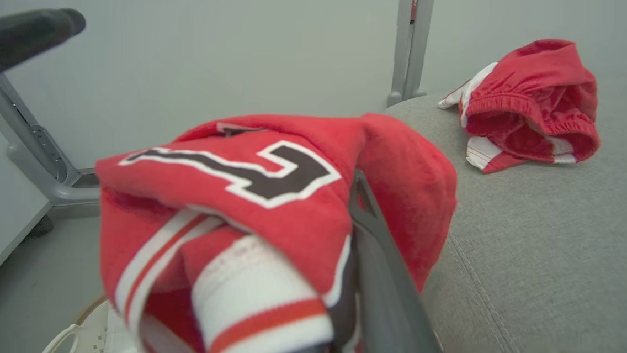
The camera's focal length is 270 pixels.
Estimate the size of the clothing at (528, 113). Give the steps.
Actual size ≈ 12.2 cm
Edge pixels: (500, 60), (554, 162)
Size in pixels = √((554 - 500)² + (162 - 60)²) = 115 px
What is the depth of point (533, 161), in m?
0.282
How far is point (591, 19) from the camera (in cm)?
64.2
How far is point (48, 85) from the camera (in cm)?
61.7
